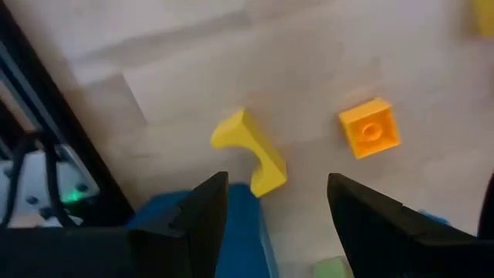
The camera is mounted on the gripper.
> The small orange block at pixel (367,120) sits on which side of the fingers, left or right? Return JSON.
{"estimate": "right"}
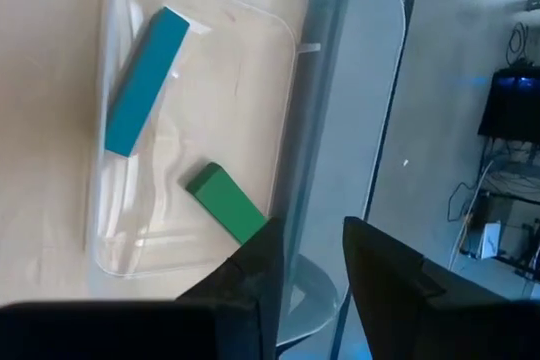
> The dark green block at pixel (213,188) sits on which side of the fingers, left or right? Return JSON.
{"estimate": "left"}
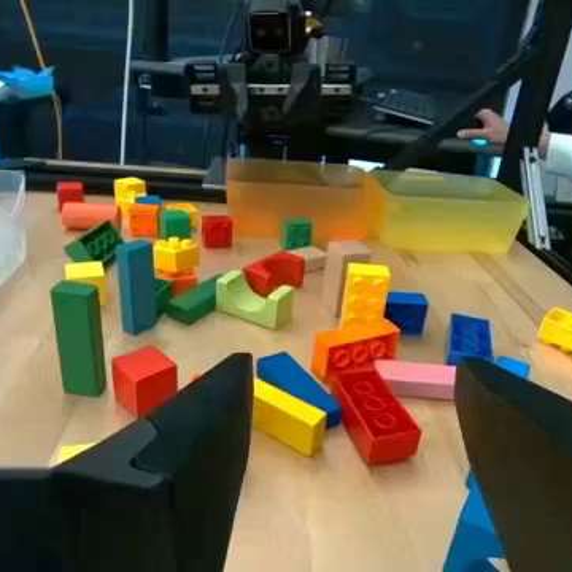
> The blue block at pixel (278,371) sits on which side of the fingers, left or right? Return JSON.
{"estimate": "left"}
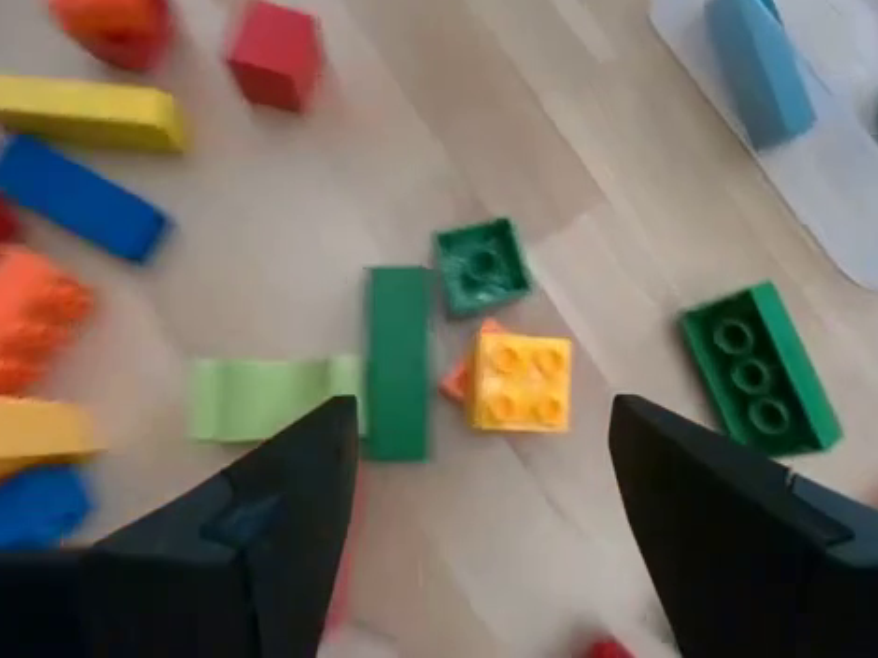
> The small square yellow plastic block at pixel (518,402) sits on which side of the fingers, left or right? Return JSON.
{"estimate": "right"}
